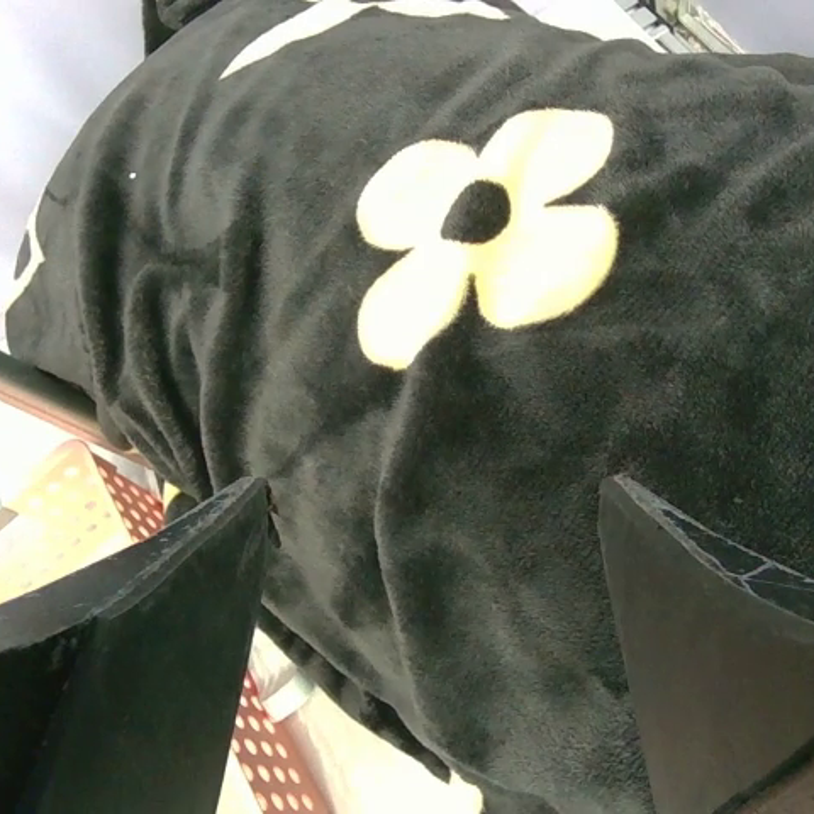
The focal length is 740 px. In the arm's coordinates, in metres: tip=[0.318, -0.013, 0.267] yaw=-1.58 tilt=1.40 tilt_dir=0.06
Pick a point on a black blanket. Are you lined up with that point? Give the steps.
Black blanket: at (460, 262)
Going straight down, the gripper lands at: (527, 588)
Offset right in the picture ≈ -0.008 m
Offset up in the picture ≈ 0.099 m
Picture right, in the arm's axes = (cos(yaw), sin(yaw)) = (cos(-1.58), sin(-1.58)) = (-0.009, -1.000)
Picture up, in the arm's axes = (-sin(yaw), cos(yaw)) = (1.000, -0.009)
Move = offset right * picture right + offset up * picture up = -0.008 * (-0.009, -1.000) + 0.099 * (1.000, -0.009) = (0.099, 0.007) m
Goal = tip + move = (0.318, -0.013) + (0.099, 0.007) = (0.417, -0.006) m
Length of the move = sqrt(0.099^2 + 0.007^2) = 0.099 m
Lined up (within 0.02 m)? 0.099 >= 0.02, so no
